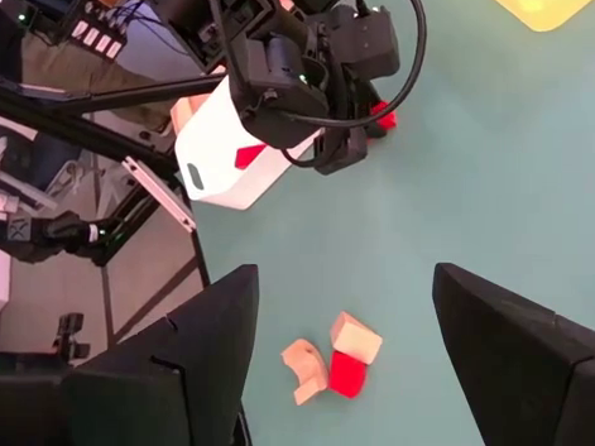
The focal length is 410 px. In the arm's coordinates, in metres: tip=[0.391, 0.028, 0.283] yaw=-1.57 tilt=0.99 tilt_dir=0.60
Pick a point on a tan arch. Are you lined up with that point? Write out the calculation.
Tan arch: at (303, 369)
Spot straight below the gripper: (576, 352)
Error right in the picture ≈ -0.251 m
Error up in the picture ≈ -0.006 m
Picture right, in the arm's axes = (cos(yaw), sin(yaw)) = (cos(-1.57), sin(-1.57)) = (0.001, -1.000)
Picture up, in the arm's axes = (-sin(yaw), cos(yaw)) = (1.000, 0.001)
Move = error right · picture right + error up · picture up = -0.251 · (0.001, -1.000) + (-0.006) · (1.000, 0.001) = (-0.006, 0.251) m
Goal = tip + move = (0.391, 0.028) + (-0.006, 0.251) = (0.385, 0.279) m
Length of the move = √((-0.006)² + 0.251²) = 0.251 m
Lined up (within 0.02 m)? 0.251 ≥ 0.02, so no
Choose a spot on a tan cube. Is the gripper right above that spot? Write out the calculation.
Tan cube: at (356, 335)
Spot straight below the gripper: (576, 352)
Error right in the picture ≈ -0.182 m
Error up in the picture ≈ 0.024 m
Picture right, in the arm's axes = (cos(yaw), sin(yaw)) = (cos(-1.57), sin(-1.57)) = (0.001, -1.000)
Picture up, in the arm's axes = (-sin(yaw), cos(yaw)) = (1.000, 0.001)
Move = error right · picture right + error up · picture up = -0.182 · (0.001, -1.000) + 0.024 · (1.000, 0.001) = (0.024, 0.182) m
Goal = tip + move = (0.391, 0.028) + (0.024, 0.182) = (0.415, 0.210) m
Length of the move = √(0.024² + 0.182²) = 0.184 m
Lined up (within 0.02 m)? 0.184 ≥ 0.02, so no
